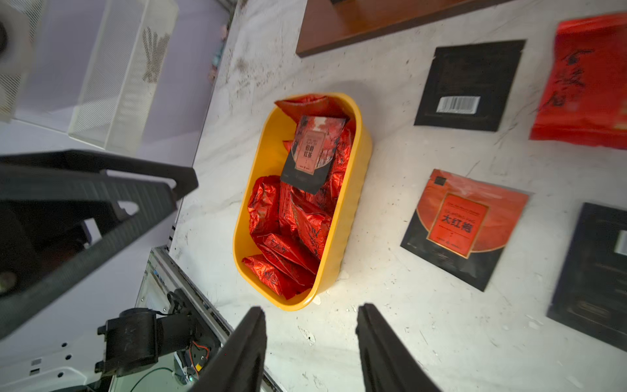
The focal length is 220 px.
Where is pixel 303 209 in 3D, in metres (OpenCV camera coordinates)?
(-0.007, 0.018, 0.239)

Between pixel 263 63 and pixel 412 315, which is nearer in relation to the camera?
pixel 412 315

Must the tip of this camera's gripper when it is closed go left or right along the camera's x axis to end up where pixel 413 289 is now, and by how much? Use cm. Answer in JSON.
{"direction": "right", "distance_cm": 11.0}

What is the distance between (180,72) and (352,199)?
0.639 metres

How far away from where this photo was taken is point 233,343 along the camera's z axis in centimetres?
7.2

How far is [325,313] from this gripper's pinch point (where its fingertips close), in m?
0.219

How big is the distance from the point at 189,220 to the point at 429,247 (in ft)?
1.788

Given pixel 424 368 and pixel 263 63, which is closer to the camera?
pixel 424 368

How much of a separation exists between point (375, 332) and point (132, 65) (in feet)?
1.899

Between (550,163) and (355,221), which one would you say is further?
(355,221)

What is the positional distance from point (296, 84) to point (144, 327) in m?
0.477

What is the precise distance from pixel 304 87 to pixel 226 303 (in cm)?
40.0

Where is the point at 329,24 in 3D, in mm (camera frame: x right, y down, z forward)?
(33, -251, 355)

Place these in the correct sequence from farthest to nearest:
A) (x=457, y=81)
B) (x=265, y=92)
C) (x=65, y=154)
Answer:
(x=265, y=92) → (x=457, y=81) → (x=65, y=154)

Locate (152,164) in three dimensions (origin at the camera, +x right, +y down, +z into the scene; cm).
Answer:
(-11.4, -1.8, 15.8)

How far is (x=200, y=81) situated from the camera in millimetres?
665

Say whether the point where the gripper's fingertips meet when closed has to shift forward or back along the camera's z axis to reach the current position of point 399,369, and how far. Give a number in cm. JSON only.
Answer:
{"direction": "back", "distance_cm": 3.4}

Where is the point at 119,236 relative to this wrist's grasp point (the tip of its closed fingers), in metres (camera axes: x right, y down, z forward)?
(-0.090, -0.031, 0.008)

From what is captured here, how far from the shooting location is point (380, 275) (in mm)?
255

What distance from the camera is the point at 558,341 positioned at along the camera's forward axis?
0.169 meters

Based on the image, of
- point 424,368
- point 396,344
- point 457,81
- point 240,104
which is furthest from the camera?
point 240,104

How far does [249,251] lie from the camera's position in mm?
327

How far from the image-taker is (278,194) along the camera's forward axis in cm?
33.7

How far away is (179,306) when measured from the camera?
19.39 inches

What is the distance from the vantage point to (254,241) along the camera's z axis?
1.019ft

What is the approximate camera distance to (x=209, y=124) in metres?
0.588
